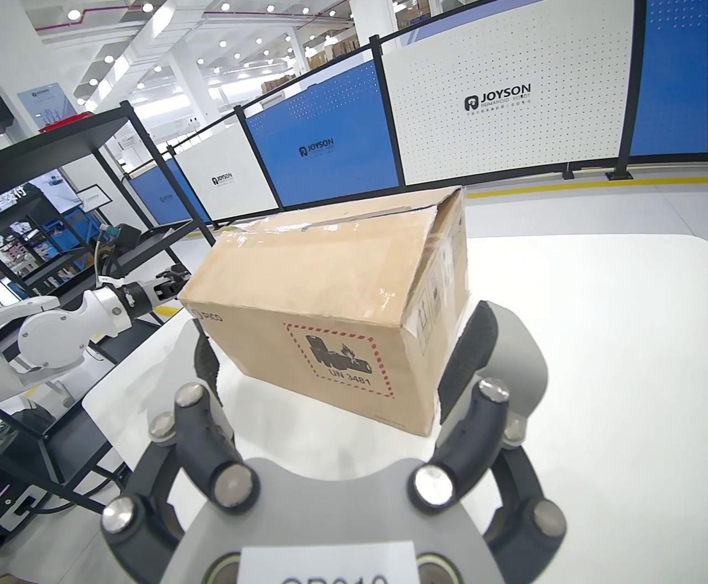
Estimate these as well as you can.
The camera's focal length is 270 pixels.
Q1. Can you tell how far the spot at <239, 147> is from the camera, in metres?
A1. 2.826 metres.

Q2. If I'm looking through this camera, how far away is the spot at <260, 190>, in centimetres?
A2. Roughly 310.6 centimetres from the viewpoint.

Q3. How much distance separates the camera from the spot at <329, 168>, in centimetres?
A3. About 258.3 centimetres from the camera.

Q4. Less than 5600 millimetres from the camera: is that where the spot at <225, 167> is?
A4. yes

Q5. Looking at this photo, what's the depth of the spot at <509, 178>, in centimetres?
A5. That's 207.8 centimetres.

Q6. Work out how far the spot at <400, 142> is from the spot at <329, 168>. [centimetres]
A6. Somewhere around 74.3 centimetres.

